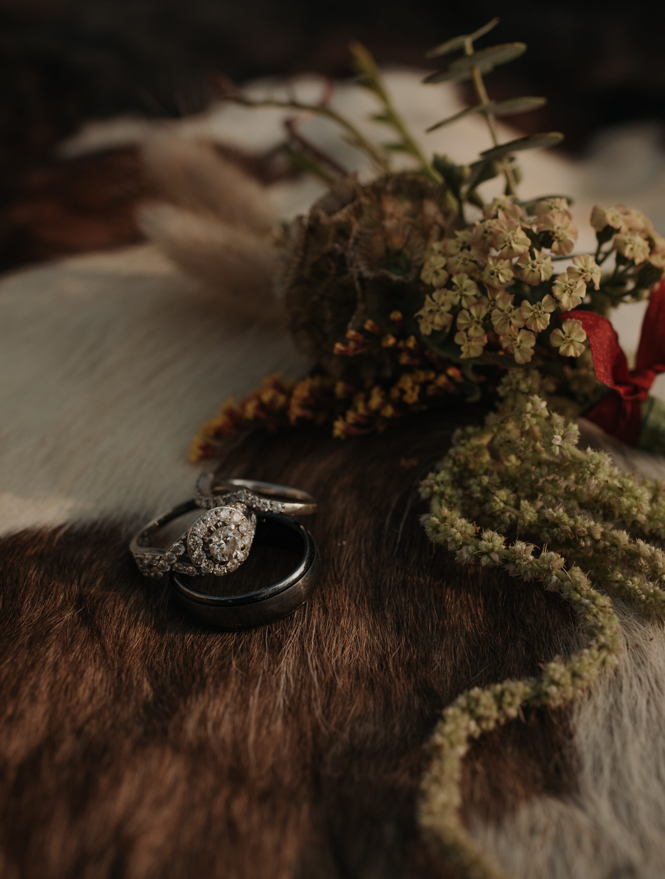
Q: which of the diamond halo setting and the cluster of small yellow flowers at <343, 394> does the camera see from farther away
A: The cluster of small yellow flowers.
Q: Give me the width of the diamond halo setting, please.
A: 0.010 meters.
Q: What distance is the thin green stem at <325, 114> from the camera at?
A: 0.184 meters.
